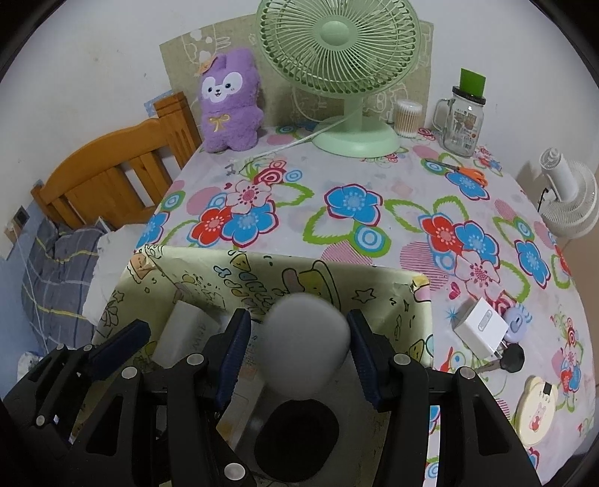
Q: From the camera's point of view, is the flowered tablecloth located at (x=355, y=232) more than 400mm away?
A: No.
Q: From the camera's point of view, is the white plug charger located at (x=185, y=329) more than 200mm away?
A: No.
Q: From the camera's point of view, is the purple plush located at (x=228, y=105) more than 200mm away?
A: Yes.
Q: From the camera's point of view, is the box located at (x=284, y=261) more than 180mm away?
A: No.
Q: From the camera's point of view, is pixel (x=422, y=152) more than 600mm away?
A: No.
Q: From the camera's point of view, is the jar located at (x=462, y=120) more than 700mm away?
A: No.
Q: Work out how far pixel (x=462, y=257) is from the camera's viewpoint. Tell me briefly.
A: Approximately 218mm.
